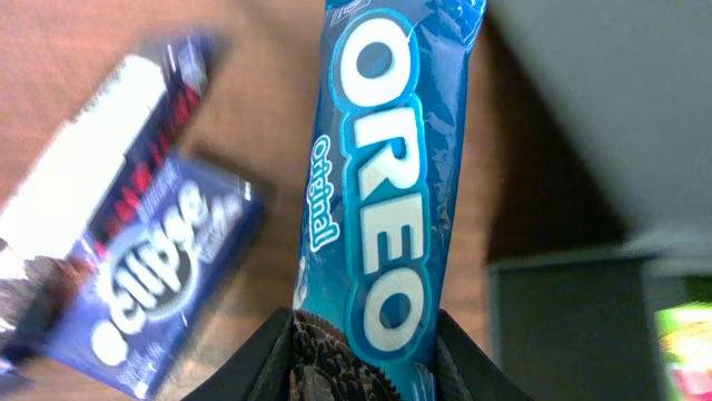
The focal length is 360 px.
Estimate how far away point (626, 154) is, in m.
0.102
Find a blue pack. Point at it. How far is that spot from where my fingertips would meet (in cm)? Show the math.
Where the fingertips would meet: pixel (355, 329), depth ≈ 9.5 cm
Blue pack: pixel (396, 43), depth ≈ 8.5 cm
Ahead = object depth - fingertip depth = 8.5 - 9.5 = -1.0 cm
Right of the fingertips ≈ 1.0 cm
Down from the fingertips ≈ -7.1 cm
Distance = √(ahead² + right² + down²) = √((-1.0)² + 1.0² + (-7.1)²) = 7.2 cm
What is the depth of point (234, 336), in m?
0.142
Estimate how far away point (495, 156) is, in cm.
17.5
